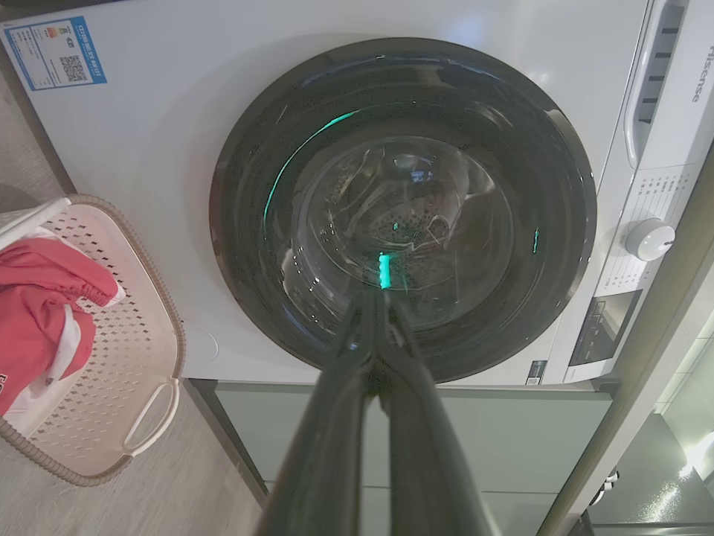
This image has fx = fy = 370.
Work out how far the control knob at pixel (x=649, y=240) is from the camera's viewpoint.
~0.44 meters.
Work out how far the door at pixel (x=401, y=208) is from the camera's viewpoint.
~0.51 meters.
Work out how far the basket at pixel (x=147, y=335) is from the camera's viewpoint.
~0.57 meters.
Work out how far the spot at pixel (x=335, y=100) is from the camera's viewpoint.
~0.39 meters.
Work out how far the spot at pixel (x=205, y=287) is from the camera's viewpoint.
~0.61 meters.
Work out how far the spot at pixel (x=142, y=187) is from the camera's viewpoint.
~0.52 meters.
